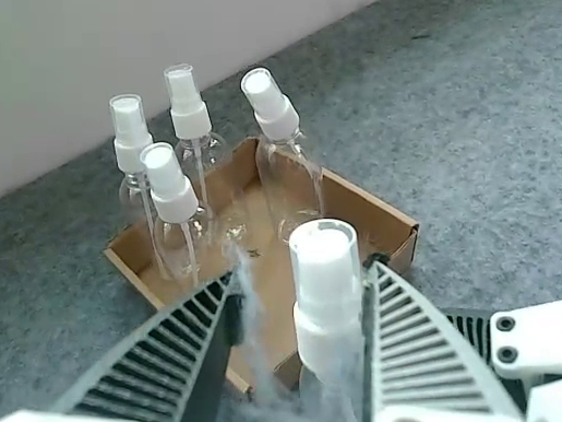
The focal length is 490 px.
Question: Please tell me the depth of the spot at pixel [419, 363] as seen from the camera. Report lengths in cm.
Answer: Close to 9.5 cm.

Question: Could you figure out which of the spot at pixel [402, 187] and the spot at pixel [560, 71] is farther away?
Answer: Probably the spot at pixel [560, 71].

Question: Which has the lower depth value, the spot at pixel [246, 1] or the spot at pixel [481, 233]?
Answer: The spot at pixel [481, 233] sits closer.

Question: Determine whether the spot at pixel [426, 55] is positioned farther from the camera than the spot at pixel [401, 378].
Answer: Yes

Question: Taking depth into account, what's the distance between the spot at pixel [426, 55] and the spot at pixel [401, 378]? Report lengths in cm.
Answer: I get 49.2 cm.

